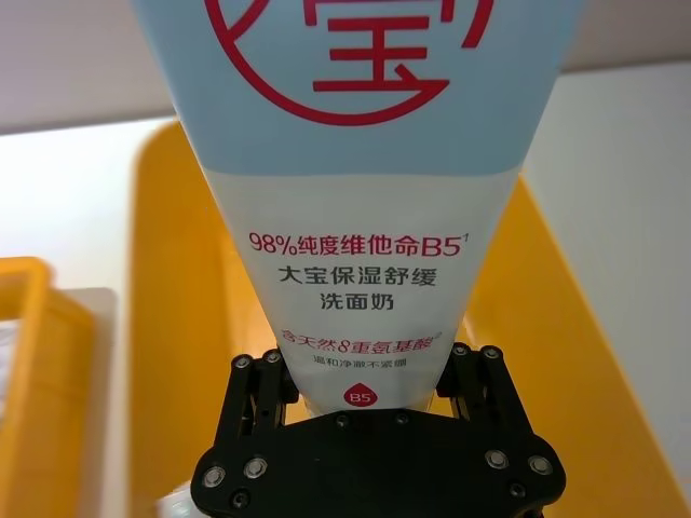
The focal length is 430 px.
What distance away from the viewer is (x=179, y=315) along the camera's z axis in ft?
0.757

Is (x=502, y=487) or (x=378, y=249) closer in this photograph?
(x=378, y=249)

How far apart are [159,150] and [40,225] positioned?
17.8cm

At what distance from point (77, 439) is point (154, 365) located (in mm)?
124

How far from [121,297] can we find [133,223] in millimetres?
130

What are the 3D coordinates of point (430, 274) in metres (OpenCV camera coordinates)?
(0.016, 0.003, 0.083)

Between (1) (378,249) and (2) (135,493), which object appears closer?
(1) (378,249)

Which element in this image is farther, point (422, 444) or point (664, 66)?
point (664, 66)

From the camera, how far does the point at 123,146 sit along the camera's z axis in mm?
373

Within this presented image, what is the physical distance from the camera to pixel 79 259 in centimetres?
32.6

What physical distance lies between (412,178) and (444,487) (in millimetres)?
76

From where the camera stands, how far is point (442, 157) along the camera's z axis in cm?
6.5

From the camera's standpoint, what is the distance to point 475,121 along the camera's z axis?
6.1cm

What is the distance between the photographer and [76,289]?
1.032 ft

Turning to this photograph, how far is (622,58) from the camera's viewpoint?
0.361m

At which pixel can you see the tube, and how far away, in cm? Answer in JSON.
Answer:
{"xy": [367, 162], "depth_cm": 6.6}

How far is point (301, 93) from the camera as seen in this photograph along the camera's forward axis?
59 mm

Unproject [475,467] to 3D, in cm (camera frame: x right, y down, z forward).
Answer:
(3.2, 5.2, 10.5)
